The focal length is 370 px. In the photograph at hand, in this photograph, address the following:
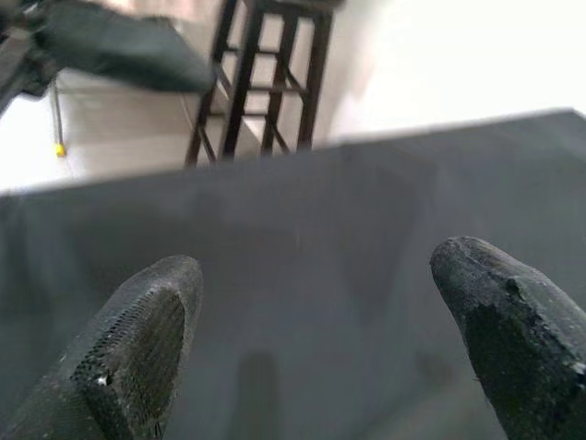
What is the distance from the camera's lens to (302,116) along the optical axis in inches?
36.50

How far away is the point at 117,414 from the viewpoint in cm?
6.1

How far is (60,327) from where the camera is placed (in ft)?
0.628

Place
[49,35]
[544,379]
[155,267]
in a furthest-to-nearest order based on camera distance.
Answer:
[49,35]
[155,267]
[544,379]

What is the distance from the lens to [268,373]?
20.7 cm

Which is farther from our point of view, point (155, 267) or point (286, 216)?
point (286, 216)

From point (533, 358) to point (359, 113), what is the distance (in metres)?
0.918

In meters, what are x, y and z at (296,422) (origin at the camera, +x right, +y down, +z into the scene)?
(0.002, 0.106, 0.196)

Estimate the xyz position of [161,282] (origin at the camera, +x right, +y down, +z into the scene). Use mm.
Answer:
(-28, 14, 80)

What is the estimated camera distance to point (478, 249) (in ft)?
0.288

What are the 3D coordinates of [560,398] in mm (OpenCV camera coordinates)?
(43, 29, 60)

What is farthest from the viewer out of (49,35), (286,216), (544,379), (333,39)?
(333,39)

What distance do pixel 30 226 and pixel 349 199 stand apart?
21.6cm

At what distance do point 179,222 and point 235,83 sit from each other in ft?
2.098

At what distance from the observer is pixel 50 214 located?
0.230 meters

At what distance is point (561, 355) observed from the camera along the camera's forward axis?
0.195 feet

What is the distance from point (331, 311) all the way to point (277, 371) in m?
0.050

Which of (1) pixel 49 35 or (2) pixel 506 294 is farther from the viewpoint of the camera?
(1) pixel 49 35

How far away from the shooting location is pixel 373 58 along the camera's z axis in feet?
2.807

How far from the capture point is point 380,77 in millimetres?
851

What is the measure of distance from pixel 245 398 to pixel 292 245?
3.99 inches

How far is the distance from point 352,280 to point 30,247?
196 millimetres
